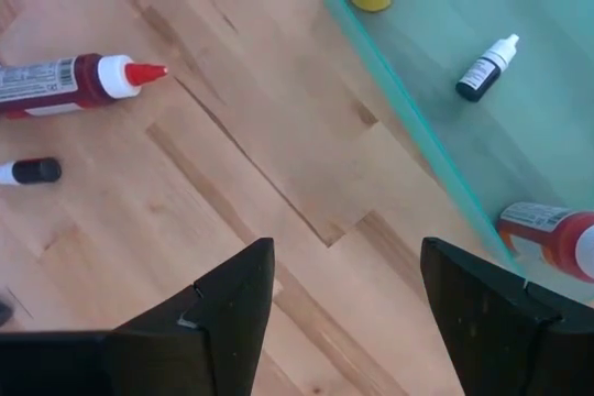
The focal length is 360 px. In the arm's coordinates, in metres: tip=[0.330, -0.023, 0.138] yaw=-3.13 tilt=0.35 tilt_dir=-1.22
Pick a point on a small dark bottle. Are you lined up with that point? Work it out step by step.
Small dark bottle: at (491, 65)
Where the gripper would land: (363, 217)
Gap right in the picture ≈ 0.082 m
Gap up in the picture ≈ 0.100 m
Picture right, in the arm's axes = (cos(yaw), sin(yaw)) = (cos(-3.13), sin(-3.13)) = (-1.000, -0.012)
Picture up, in the arm's axes = (-sin(yaw), cos(yaw)) = (0.012, -1.000)
Move = gap right × picture right + gap up × picture up = 0.082 × (-1.000, -0.012) + 0.100 × (0.012, -1.000) = (-0.081, -0.101) m
New position = tip + move = (0.330, -0.023) + (-0.081, -0.101) = (0.249, -0.124) m
Length of the move = √((-0.081)² + (-0.101)²) = 0.129 m
Lined up (within 0.02 m)? 0.129 ≥ 0.02, so no
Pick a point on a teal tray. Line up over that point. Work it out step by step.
Teal tray: at (551, 144)
Where the gripper would land: (363, 217)
Gap right in the picture ≈ 0.131 m
Gap up in the picture ≈ 0.051 m
Picture right, in the arm's axes = (cos(yaw), sin(yaw)) = (cos(-3.13), sin(-3.13)) = (-1.000, -0.012)
Picture up, in the arm's axes = (-sin(yaw), cos(yaw)) = (0.012, -1.000)
Move = gap right × picture right + gap up × picture up = 0.131 × (-1.000, -0.012) + 0.051 × (0.012, -1.000) = (-0.130, -0.053) m
New position = tip + move = (0.330, -0.023) + (-0.130, -0.053) = (0.200, -0.076) m
Length of the move = √((-0.130)² + (-0.053)²) = 0.140 m
Lined up already (within 0.02 m)? 0.140 ≥ 0.02, so no
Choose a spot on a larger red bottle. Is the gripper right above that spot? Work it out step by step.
Larger red bottle: at (77, 83)
Where the gripper would land: (363, 217)
Gap right in the picture ≈ -0.187 m
Gap up in the picture ≈ 0.091 m
Picture right, in the arm's axes = (cos(yaw), sin(yaw)) = (cos(-3.13), sin(-3.13)) = (-1.000, -0.012)
Picture up, in the arm's axes = (-sin(yaw), cos(yaw)) = (0.012, -1.000)
Move = gap right × picture right + gap up × picture up = -0.187 × (-1.000, -0.012) + 0.091 × (0.012, -1.000) = (0.188, -0.089) m
New position = tip + move = (0.330, -0.023) + (0.188, -0.089) = (0.518, -0.112) m
Length of the move = √(0.188² + (-0.089)²) = 0.208 m
Lined up (within 0.02 m)? 0.208 ≥ 0.02, so no
